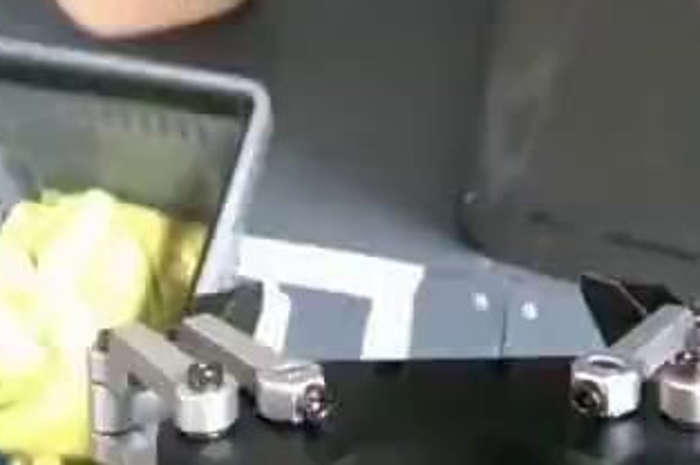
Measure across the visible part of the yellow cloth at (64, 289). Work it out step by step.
Real size ~ 21.6 cm
Edge pixels: (4, 454), (100, 192)
Size in the image = sqrt((100 - 4)**2 + (454 - 192)**2) = 279 px
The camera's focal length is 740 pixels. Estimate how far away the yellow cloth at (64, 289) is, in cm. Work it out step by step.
Distance from the camera = focal length * real size / size in the image = 740 * 21.6 / 279 = 57.3 cm
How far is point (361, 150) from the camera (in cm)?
78.5
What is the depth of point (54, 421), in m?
0.537
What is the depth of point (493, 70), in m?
0.549
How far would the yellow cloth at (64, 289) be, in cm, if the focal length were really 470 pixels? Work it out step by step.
Distance from the camera = focal length * real size / size in the image = 470 * 21.6 / 279 = 36.4 cm
